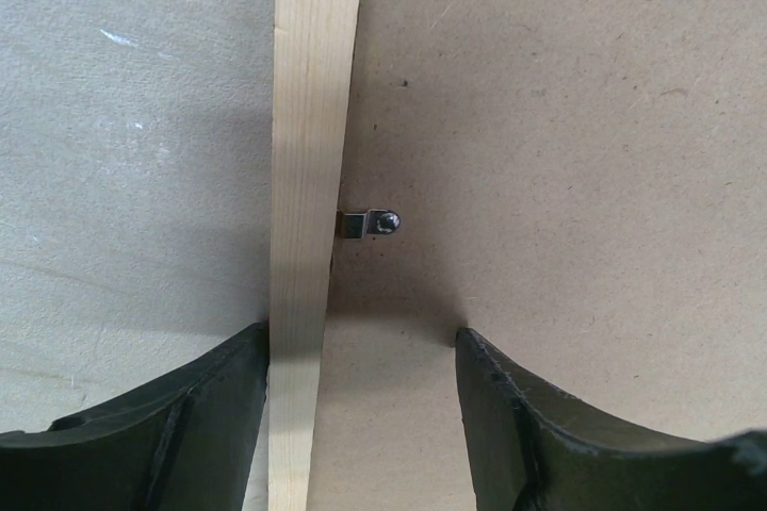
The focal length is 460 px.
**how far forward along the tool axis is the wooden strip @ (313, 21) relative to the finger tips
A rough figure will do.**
Around 2 cm

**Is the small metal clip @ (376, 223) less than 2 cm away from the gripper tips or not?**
No

